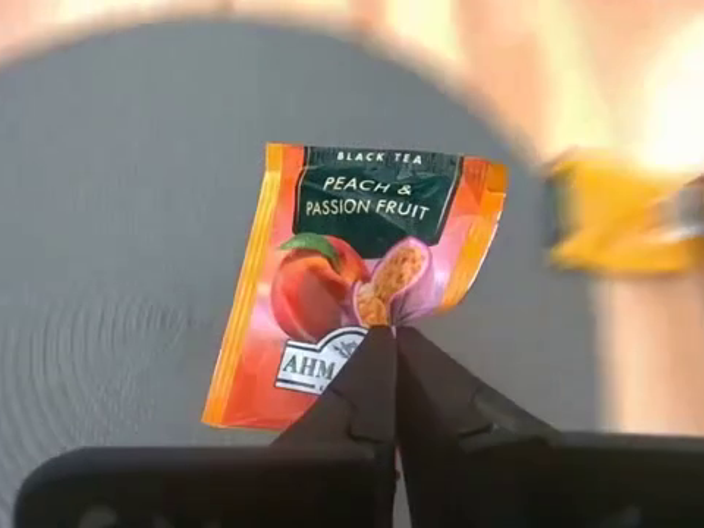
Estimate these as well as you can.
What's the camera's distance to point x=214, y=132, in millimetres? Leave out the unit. 243
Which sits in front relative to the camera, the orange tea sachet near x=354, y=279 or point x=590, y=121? orange tea sachet near x=354, y=279
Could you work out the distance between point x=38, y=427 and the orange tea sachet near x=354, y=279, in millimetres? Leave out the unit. 159
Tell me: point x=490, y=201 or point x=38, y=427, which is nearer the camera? point x=490, y=201
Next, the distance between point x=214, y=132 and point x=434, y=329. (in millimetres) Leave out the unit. 148
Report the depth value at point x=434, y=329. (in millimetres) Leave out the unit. 218
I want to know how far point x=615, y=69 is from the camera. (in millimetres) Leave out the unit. 285
